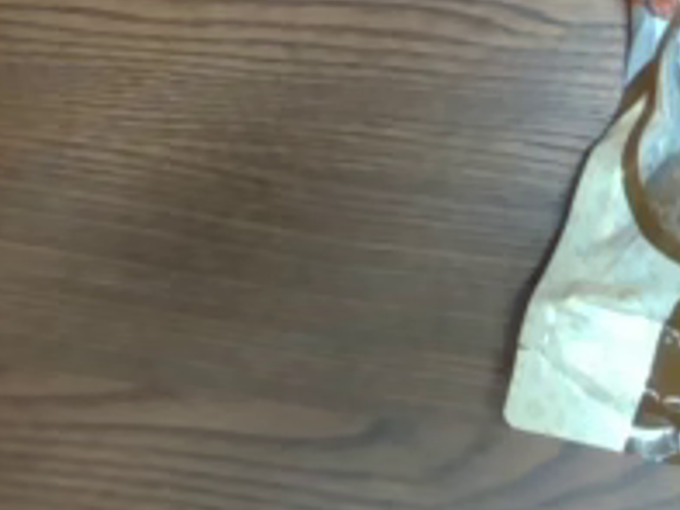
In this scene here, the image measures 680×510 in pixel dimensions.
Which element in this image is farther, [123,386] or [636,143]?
[123,386]

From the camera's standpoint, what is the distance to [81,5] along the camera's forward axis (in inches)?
17.14

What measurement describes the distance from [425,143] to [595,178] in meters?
0.06

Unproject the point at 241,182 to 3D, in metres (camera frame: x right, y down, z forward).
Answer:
(-0.038, -0.028, 0.431)

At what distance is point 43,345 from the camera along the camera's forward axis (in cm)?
45.1

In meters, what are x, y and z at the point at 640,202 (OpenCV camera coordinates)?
(0.103, -0.018, 0.396)

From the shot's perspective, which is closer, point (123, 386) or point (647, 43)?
point (647, 43)

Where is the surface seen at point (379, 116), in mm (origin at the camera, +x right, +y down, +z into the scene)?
(14, -51, 419)

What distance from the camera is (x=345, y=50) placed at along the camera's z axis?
42.0cm

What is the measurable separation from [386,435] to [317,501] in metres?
0.04

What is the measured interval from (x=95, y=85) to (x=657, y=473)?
0.843 ft

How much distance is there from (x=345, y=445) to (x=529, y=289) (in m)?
0.09

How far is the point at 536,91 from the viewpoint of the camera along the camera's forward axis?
1.343 feet

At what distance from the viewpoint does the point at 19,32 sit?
0.44m

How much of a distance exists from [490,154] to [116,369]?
16.9 centimetres

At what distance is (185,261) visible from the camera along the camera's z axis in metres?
0.44

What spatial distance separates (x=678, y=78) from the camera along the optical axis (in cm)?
39.8

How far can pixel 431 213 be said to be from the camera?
1.374 feet

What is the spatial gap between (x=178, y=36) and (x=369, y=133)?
8.3cm

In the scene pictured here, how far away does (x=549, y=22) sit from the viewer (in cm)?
40.7
